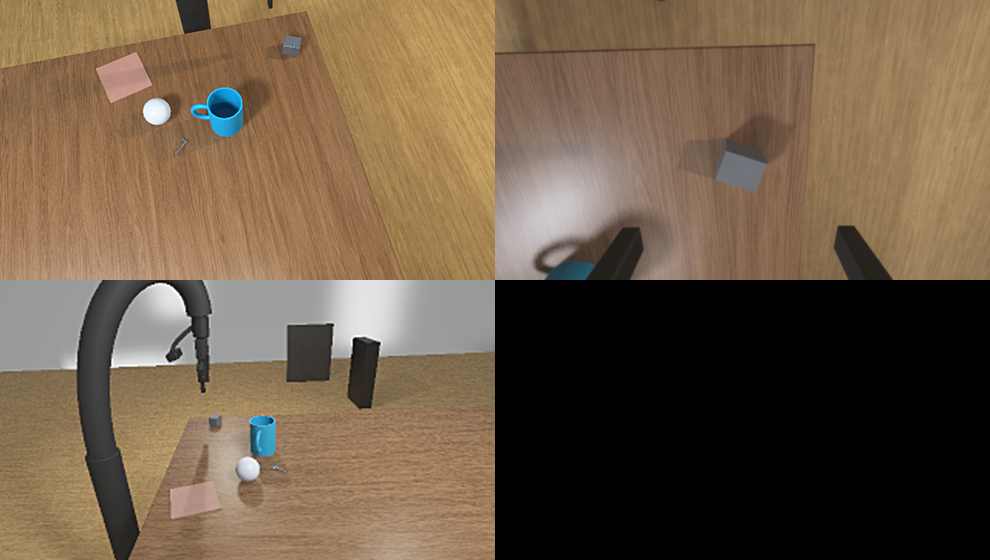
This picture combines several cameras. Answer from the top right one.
Question: what's the real distance the block at (740,165) to point (610,163)
[millimeters] Don't use digits.
Answer: One hundred twenty-eight millimetres

Question: How far does the block at (740,165) lie from the point of view of this shot? [millimeters] Don't use digits.
Answer: Two hundred twenty millimetres

Question: How far does the camera sit from point (891,176)? [millimeters] Don't use digits.
Answer: One thousand one hundred two millimetres

Question: Work out how far point (818,58) is from point (816,101). [millimeters] Don't use digits.
Answer: One hundred fifty-six millimetres

